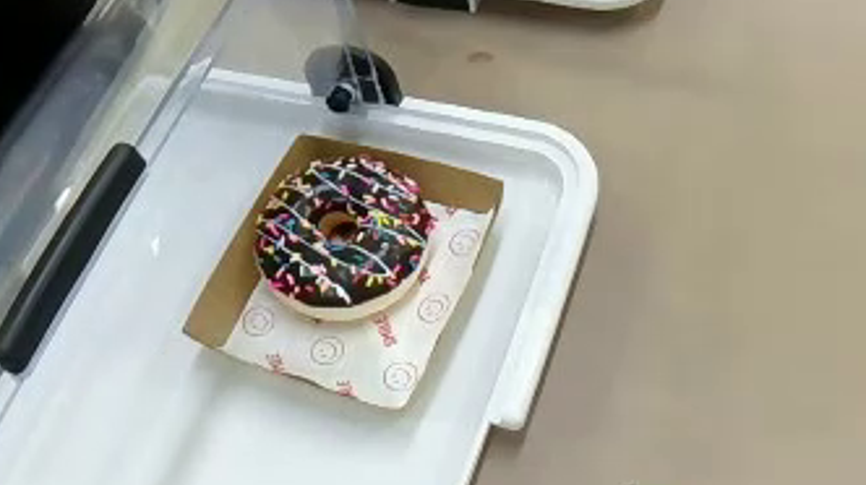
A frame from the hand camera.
Does the sprinkled donut near (345, 228) measure less than 0.2 m from side to side?
yes
